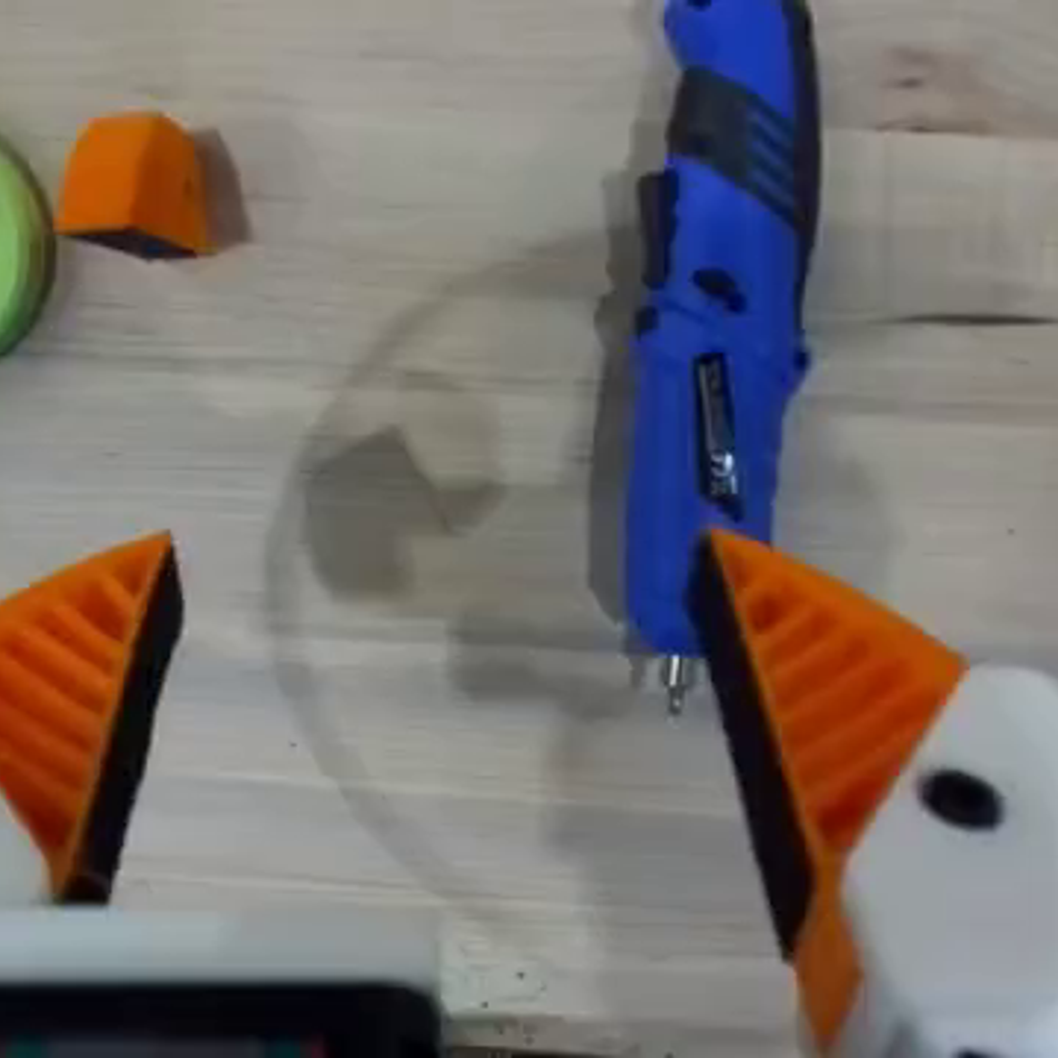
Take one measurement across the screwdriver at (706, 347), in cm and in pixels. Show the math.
True size ≈ 5.2 cm
Endpoints: (633, 343), (806, 353)
Size in pixels = √((806 - 633)² + (353 - 343)²) = 173 px
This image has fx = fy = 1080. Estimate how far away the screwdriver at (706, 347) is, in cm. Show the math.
Distance = focal length · true size / size in pixels = 1080 · 5.2 / 173 = 32.5 cm
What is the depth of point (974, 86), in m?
0.345
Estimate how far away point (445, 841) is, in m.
0.391
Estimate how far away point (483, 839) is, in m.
0.390
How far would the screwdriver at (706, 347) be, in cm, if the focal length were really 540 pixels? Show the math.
Distance = focal length · true size / size in pixels = 540 · 5.2 / 173 = 16.2 cm
